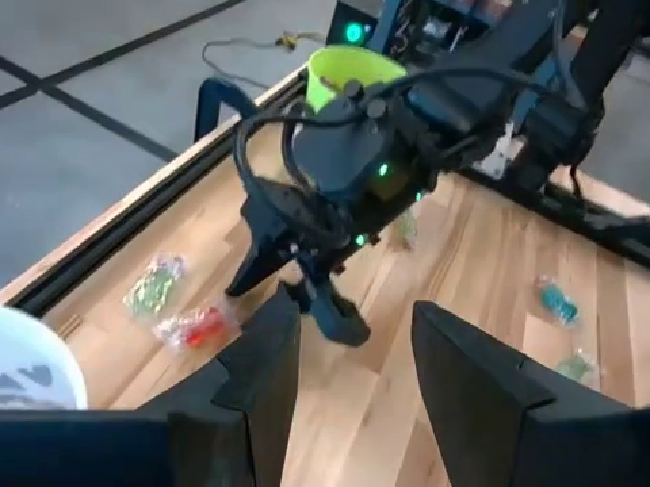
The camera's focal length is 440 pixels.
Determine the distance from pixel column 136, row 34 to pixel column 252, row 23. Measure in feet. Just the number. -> 2.5
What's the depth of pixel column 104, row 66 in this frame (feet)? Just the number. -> 6.8
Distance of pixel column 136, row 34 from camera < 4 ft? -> No
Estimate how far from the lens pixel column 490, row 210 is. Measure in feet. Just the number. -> 2.1
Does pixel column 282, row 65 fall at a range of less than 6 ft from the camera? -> No
